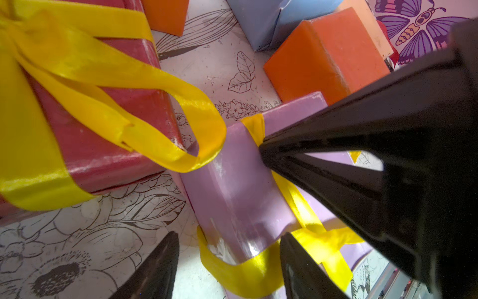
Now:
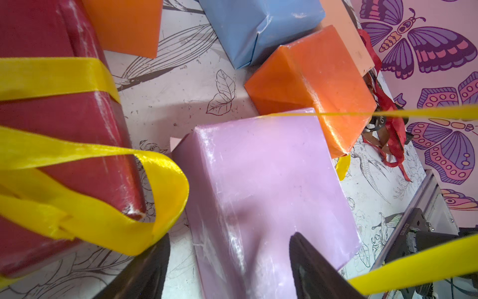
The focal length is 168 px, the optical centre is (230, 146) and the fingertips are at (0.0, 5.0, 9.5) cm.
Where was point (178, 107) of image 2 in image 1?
[202, 82]
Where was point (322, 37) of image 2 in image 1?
[342, 17]
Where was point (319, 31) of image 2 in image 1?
[340, 11]
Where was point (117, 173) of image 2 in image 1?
[162, 109]
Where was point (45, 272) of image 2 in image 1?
[85, 218]
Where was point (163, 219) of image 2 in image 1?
[206, 150]
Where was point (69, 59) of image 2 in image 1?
[122, 10]
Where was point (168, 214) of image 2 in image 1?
[210, 147]
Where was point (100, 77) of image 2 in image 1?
[145, 28]
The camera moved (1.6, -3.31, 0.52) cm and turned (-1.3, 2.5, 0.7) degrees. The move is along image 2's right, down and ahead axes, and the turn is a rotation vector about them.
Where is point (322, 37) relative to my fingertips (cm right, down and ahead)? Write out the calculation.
In image 1: (342, 17)
Lens distortion: small, but non-square pixels can throw off triangulation
Depth ≈ 21.1 cm
Right of the camera ≈ 11.6 cm
Down from the camera ≈ -12.9 cm
Offset = (right, down, depth) - fingertips = (11.6, -12.9, 21.1) - (0.0, 5.0, 9.5) = (11.6, -17.9, 11.6) cm
Between the fingers? no
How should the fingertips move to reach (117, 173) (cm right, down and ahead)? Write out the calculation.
In image 1: (162, 109)
Lens distortion: small
Without the rotation = (162, 109) rotated by (1.3, -2.5, -0.7) degrees = (152, 105)
Parallax in y = 105 - 173 = -68 px
Pixels from centre = 105 - 146 = -41 px
Depth = (focal length · move down - pixels from centre · move ahead) / parallax = (168 · (-3.31) - (-41) · 0.52) / (-68) = (-556.08 - (-21.32)) / (-68) = -534.76 / (-68) = 7.9 cm
Right of the camera = (x - centre x) · depth / focal length = (117 - 230) · 7.9 / 168 = -5.3 cm
Down from the camera = (y - centre y) · depth / focal length = (173 - 146) · 7.9 / 168 = 1.3 cm
Offset = (right, down, depth) - fingertips = (-5.3, 1.3, 7.9) - (0.0, 5.0, 9.5) = (-5.3, -3.7, -1.6) cm
Between the fingers? no
